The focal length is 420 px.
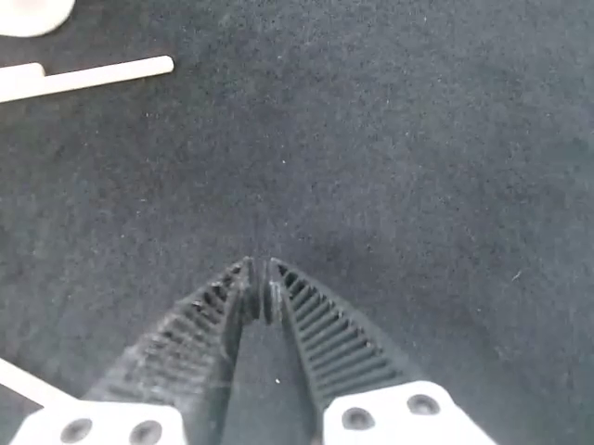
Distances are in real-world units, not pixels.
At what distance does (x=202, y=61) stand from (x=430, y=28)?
102mm

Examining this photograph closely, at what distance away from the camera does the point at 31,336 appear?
14.5cm

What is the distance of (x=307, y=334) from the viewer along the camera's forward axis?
100mm

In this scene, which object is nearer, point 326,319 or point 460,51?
point 326,319

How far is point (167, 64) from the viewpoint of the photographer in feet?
0.566

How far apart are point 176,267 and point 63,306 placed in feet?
0.133

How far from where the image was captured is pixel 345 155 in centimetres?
17.3

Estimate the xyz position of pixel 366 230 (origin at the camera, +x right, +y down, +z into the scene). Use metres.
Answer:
(0.024, 0.003, 0.167)

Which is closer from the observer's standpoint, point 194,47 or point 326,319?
point 326,319

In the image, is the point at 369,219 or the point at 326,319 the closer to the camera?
the point at 326,319

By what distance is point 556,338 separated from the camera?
16.7 centimetres

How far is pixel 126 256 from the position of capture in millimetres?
155

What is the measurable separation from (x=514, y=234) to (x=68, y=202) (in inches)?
6.93

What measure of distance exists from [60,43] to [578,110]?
0.224 m

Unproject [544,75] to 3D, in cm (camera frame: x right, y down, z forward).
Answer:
(10.8, -6.7, 19.1)

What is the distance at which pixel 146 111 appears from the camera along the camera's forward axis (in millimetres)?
167

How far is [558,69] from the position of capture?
0.631ft

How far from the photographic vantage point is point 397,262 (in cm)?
16.6

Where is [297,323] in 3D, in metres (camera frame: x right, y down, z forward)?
(-0.002, 0.025, 0.104)

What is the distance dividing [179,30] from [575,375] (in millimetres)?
213

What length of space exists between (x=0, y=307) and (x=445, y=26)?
0.211 metres
